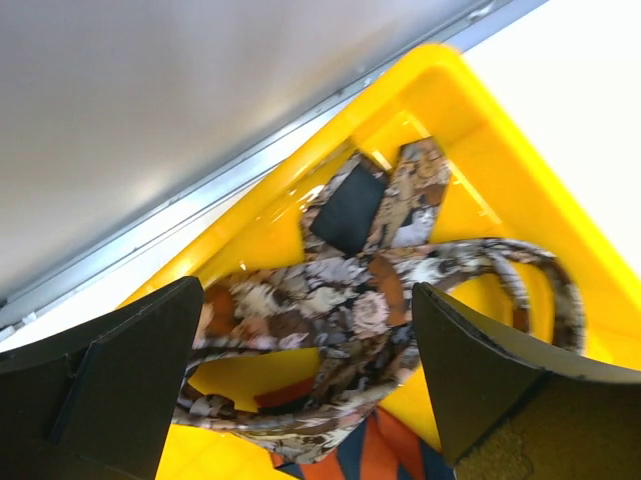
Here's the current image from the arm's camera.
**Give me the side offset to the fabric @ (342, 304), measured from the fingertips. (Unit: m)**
right 0.017 metres

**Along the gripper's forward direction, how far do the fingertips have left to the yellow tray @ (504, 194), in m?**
0.089 metres

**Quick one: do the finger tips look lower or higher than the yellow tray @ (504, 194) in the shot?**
lower

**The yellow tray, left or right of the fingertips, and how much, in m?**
right 0.113 metres

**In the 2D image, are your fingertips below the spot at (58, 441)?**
no

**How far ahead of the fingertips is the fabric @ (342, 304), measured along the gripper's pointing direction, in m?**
0.031 metres

